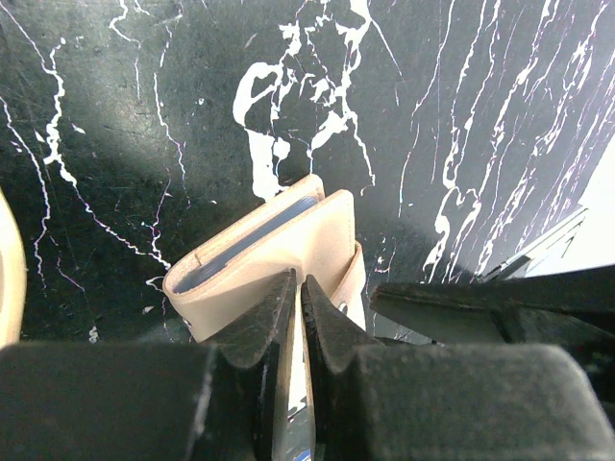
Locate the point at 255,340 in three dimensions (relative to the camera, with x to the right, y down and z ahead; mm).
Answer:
(-10, 23, 81)

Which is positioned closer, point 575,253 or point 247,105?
point 247,105

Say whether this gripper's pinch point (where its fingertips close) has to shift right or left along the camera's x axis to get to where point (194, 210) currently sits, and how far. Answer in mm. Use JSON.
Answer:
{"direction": "left", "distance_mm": 33}

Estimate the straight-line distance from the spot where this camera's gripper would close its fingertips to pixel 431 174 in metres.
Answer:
0.11

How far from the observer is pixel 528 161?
0.31 meters

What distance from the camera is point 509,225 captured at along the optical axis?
361mm

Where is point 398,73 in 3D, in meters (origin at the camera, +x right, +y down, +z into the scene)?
(0.041, -0.067, 0.157)

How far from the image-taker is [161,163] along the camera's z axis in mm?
109

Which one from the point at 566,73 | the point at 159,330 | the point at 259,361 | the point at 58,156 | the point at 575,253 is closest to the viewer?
the point at 259,361

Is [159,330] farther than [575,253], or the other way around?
[575,253]

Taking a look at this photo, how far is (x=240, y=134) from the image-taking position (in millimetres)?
122

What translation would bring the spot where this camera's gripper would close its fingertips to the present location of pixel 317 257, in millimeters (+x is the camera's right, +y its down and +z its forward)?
(9, -9, 3)

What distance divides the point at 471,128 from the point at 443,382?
221mm

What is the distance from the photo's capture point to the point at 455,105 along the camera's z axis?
19.7cm

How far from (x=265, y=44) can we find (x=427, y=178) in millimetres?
132

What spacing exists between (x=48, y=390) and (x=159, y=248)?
0.09 m

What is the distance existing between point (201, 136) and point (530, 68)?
0.738ft

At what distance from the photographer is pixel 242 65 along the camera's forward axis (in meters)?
0.11

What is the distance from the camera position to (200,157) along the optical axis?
116 mm

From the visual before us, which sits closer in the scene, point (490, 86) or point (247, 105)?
point (247, 105)

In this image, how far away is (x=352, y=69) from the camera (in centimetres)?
13.9

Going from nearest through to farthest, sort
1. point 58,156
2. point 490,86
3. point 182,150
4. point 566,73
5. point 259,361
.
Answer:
point 259,361 < point 58,156 < point 182,150 < point 490,86 < point 566,73

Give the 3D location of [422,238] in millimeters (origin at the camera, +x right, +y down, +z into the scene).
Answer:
(80, 4, 247)

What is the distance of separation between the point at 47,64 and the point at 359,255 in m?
0.13

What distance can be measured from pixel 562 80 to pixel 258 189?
0.884ft

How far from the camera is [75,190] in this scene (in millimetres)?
98

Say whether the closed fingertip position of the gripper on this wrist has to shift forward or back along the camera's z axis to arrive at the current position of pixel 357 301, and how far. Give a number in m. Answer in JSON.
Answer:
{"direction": "forward", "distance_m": 0.029}
